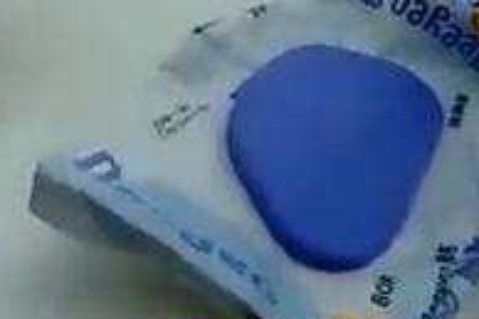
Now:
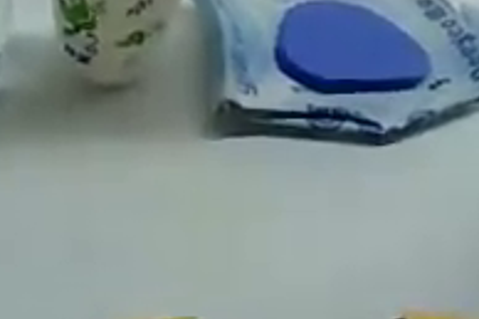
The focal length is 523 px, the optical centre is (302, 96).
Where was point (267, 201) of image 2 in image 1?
hidden
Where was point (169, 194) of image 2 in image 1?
out of view
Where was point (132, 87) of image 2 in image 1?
out of view
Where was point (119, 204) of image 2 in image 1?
out of view
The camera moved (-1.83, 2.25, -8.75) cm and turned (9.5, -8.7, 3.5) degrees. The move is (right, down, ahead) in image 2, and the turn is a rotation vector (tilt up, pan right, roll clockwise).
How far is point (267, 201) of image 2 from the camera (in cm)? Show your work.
Match in image 1: hidden, so can't triangulate
Depth by eye ~ 23.4 cm
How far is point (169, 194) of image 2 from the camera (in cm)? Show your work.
Match in image 1: out of view, so can't triangulate
Depth by eye ~ 21.7 cm
